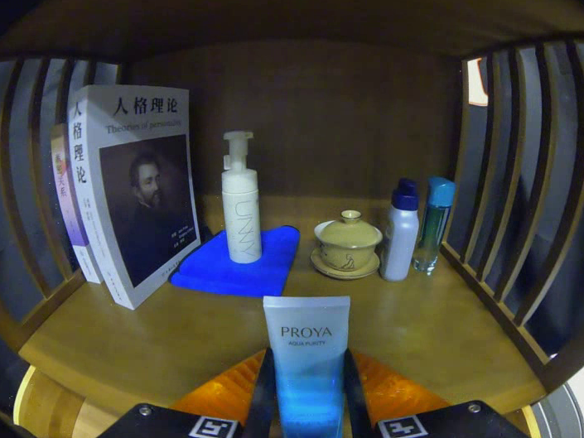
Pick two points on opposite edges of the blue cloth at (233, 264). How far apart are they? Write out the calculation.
Physical size ~ 14.3 cm
Endpoints: (179, 269), (294, 259)
Size in pixels = sqrt((294 - 179)**2 + (269 - 259)**2) = 115 px
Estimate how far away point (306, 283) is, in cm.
31.6
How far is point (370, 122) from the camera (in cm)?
35.0
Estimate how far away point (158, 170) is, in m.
0.265
